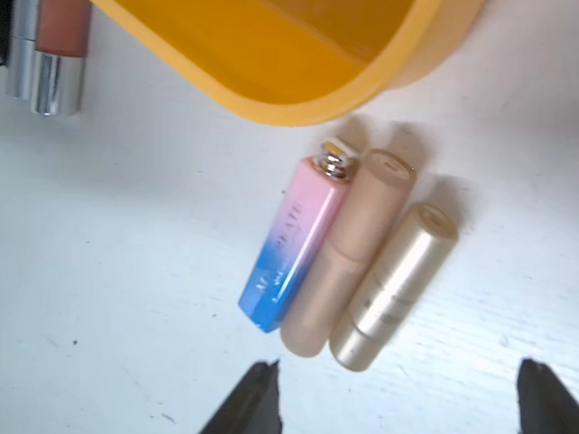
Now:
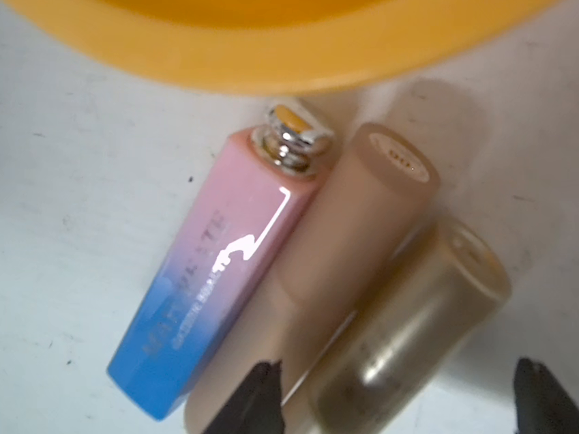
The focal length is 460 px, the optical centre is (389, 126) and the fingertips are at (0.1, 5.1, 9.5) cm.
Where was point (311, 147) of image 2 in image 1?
[345, 163]
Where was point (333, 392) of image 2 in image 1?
[364, 310]
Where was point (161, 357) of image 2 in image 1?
[269, 294]
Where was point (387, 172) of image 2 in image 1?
[386, 176]
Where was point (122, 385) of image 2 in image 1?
[247, 314]
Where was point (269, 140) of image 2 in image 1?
[323, 162]
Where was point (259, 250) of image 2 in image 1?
[319, 225]
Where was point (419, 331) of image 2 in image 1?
[412, 273]
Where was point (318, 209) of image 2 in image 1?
[350, 201]
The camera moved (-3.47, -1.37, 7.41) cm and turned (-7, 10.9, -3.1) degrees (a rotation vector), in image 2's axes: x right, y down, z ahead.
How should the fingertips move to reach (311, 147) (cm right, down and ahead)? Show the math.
In image 1: (345, 163)
Lens distortion: small
Corrected for the turn = (345, 163) rotated by (7, -10.9, 3.1) degrees = (254, 102)
Shift in x = 254 − 311 = -57 px
Pixels from centre = 254 − 389 = -135 px
Depth = (focal length × move right − pixels from centre × move ahead) ÷ shift = (460 × (-3.47) − (-135) × 7.41) ÷ (-57) = (-1596.2 − (-1000.35)) ÷ (-57) = -595.85 ÷ (-57) = 10.5 cm
Right of the camera = (x − centre x) × depth ÷ focal length = (311 − 389) × 10.5 ÷ 460 = -1.8 cm
Down from the camera = (y − centre y) × depth ÷ focal length = (147 − 126) × 10.5 ÷ 460 = 0.5 cm
Offset = (right, down, depth) − fingertips = (-1.8, 0.5, 10.5) − (0.1, 5.1, 9.5) = (-1.9, -4.6, 1.0) cm
Between the fingers? no
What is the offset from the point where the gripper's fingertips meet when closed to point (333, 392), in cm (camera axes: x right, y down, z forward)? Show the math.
In image 1: (364, 310)
Lens distortion: small
Corrected for the turn = (364, 310) rotated by (7, -10.9, 3.1) degrees = (269, 248)
Shift in y = 248 − 392 = -144 px
Pixels from centre = 248 − 126 = 122 px
Depth = (focal length × move down − pixels from centre × move ahead) ÷ shift = (460 × (-1.37) − 122 × 7.41) ÷ (-144) = (-630.2 − 904.02) ÷ (-144) = -1534.22 ÷ (-144) = 10.7 cm
Right of the camera ≈ -1.3 cm
Down from the camera ≈ 5.8 cm
Offset = (right, down, depth) − fingertips = (-1.3, 5.8, 10.7) − (0.1, 5.1, 9.5) = (-1.4, 0.7, 1.2) cm
Between the fingers? maybe
